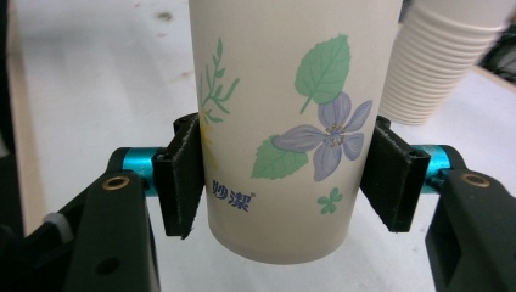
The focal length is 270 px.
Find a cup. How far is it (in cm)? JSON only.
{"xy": [286, 122], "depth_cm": 7.3}
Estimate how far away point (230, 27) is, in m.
0.066
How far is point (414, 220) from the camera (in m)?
0.199
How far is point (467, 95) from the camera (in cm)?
32.4
